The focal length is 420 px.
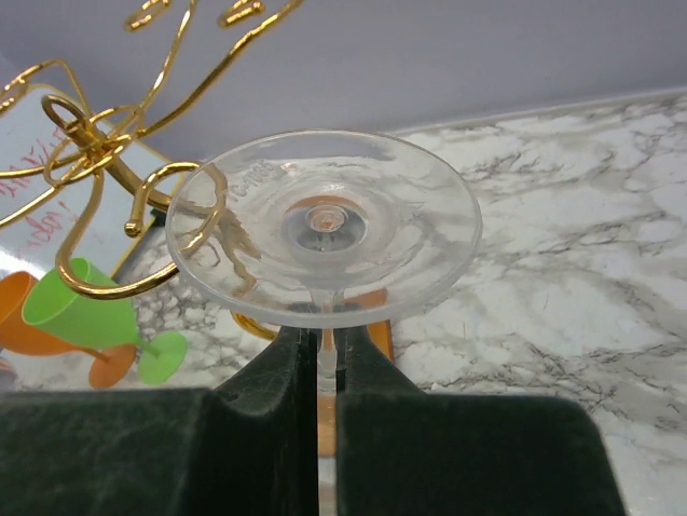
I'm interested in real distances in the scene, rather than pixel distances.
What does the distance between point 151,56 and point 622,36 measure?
671 mm

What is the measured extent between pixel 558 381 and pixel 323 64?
51.6 cm

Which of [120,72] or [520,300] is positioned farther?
[120,72]

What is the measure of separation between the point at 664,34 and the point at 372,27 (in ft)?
1.127

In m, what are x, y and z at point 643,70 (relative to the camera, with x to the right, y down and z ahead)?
(0.373, -0.233, 0.518)

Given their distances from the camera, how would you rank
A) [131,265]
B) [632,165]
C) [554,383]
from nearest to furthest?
[554,383] → [632,165] → [131,265]

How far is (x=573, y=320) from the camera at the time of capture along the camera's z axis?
1.272 feet

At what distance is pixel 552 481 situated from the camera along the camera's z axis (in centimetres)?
2.8

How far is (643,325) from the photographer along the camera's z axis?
0.362 m

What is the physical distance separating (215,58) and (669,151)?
623mm

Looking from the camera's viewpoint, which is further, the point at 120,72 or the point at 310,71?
the point at 120,72

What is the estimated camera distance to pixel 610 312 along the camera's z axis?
0.379m

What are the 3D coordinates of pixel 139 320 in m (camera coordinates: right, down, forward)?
(-0.299, 0.091, 0.618)

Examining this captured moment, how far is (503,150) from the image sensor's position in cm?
55.8

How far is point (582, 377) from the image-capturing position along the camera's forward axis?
0.356 m

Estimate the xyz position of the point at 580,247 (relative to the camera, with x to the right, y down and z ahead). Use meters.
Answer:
(0.244, -0.010, 0.430)

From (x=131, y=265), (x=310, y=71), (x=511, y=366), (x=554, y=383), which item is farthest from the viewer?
(x=131, y=265)

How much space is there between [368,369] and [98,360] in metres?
0.629

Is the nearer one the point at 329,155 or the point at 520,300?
the point at 329,155

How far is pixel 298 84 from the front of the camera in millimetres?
659

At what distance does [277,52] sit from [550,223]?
448 millimetres

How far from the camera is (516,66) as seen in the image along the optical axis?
1.815ft

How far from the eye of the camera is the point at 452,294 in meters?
0.453
